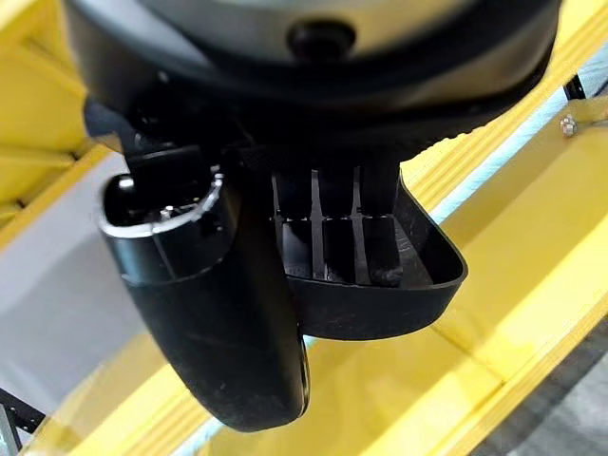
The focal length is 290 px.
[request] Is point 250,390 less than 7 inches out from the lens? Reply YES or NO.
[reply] YES
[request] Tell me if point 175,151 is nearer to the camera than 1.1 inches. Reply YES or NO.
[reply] NO
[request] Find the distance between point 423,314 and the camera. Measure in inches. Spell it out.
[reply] four inches
